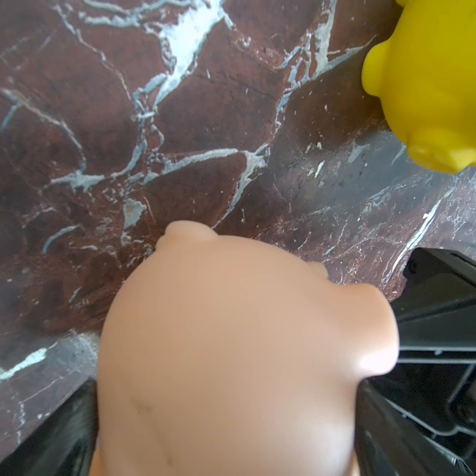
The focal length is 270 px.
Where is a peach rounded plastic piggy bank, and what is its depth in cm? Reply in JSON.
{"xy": [240, 351], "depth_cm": 7.3}
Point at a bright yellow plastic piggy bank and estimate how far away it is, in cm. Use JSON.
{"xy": [470, 60], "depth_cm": 12.2}
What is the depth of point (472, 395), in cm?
10.9
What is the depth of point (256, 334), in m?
0.074
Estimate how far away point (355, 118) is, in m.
0.186
